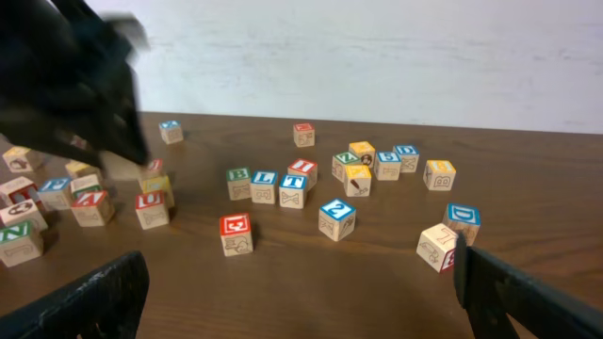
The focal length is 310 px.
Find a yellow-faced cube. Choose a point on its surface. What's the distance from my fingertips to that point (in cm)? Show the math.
Where the fingertips would meet: at (298, 280), depth ≈ 9.5 cm
Yellow-faced cube: at (438, 174), depth ≈ 40.2 cm
Ahead = object depth - fingertip depth = 40.2 - 9.5 = 30.7 cm
Right of the fingertips ≈ 18.5 cm
Down from the fingertips ≈ -2.6 cm
Straight-line distance = √(ahead² + right² + down²) = √(30.7² + 18.5² + (-2.6)²) = 35.9 cm
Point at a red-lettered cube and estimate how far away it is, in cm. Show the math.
Location: (152, 208)
Edge pixels: (148, 193), (155, 226)
Apparent size = √((155 - 148)² + (226 - 193)²) = 34 px
Actual size ≈ 3.8 cm
Depth = focal length · actual size / apparent size = 310 · 3.8 / 34 = 34.6 cm
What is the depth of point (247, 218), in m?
0.32
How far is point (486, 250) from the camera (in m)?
0.32
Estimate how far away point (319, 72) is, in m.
0.58
